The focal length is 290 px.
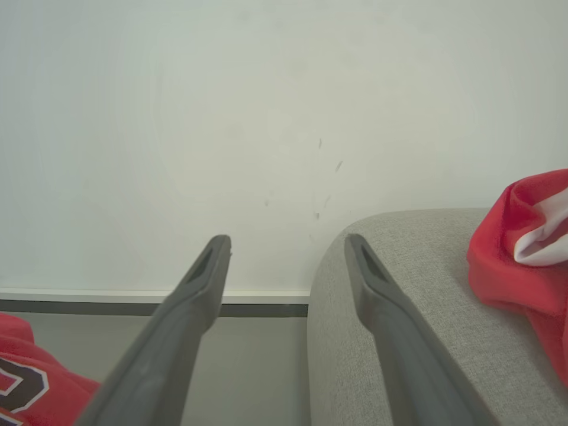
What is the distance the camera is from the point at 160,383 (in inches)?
2.27

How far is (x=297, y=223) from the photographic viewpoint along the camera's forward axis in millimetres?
508

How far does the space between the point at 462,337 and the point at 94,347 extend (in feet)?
2.10

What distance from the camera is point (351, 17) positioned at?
0.38m

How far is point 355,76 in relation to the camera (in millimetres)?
405

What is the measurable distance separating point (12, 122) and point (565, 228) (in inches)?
26.74

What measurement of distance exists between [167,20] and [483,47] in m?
0.42

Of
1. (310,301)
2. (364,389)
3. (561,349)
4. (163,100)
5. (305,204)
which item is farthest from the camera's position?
(305,204)

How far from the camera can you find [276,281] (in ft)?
1.86

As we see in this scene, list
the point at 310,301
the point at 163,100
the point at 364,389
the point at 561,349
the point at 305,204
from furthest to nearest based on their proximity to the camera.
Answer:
the point at 305,204, the point at 163,100, the point at 310,301, the point at 364,389, the point at 561,349

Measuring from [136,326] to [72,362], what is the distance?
122 mm

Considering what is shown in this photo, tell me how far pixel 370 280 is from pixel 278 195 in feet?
1.34

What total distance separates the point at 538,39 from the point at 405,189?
263 millimetres

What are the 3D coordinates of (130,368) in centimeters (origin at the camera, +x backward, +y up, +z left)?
(-5.9, -3.3, 3.3)

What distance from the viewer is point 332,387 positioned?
0.744 ft

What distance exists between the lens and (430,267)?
240mm

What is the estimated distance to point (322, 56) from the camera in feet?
1.30

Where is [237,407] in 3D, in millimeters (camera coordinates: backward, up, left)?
(-445, -321, 77)

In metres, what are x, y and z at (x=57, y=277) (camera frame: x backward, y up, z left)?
(-0.581, -0.132, 0.464)

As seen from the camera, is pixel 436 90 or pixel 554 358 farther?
pixel 436 90

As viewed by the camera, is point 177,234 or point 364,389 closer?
point 364,389

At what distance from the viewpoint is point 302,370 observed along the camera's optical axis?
1.632 ft

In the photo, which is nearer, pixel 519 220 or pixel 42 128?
pixel 519 220
